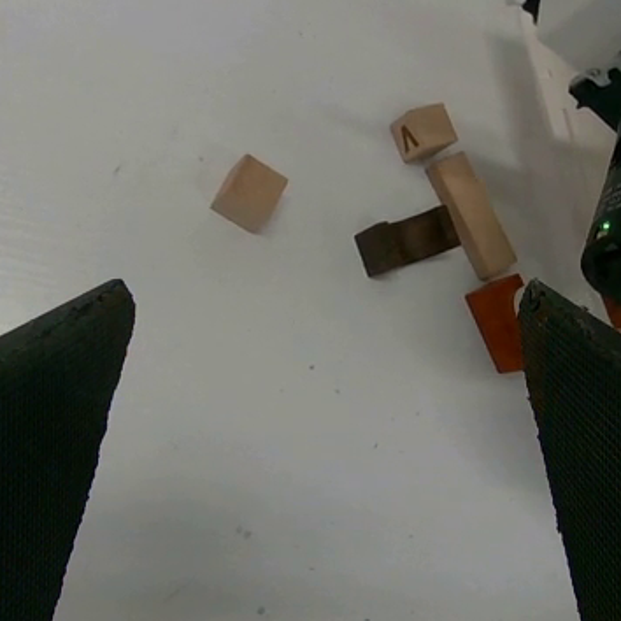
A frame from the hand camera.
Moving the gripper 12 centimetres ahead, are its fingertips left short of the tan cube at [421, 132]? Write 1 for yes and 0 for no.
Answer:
1
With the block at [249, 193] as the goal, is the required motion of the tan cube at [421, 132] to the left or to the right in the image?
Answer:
left
